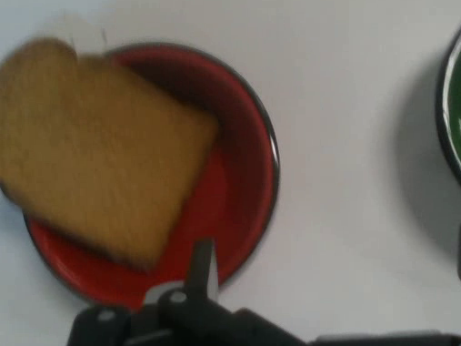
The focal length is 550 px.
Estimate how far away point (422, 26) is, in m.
0.365
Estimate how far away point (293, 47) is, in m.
0.372
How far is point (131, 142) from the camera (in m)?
0.317
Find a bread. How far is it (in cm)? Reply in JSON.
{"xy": [94, 149], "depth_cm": 30.9}
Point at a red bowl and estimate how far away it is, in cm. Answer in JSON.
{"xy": [229, 206], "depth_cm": 34.5}
